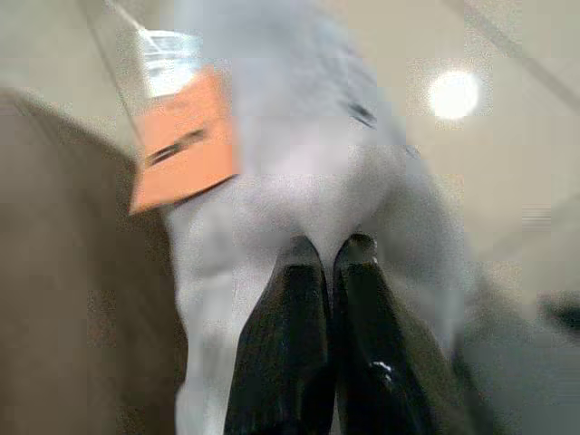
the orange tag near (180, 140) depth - 5.9 inches
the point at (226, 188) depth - 4.6 inches
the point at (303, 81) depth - 5.2 inches
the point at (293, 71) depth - 5.4 inches
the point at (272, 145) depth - 4.5 inches
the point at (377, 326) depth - 2.5 inches
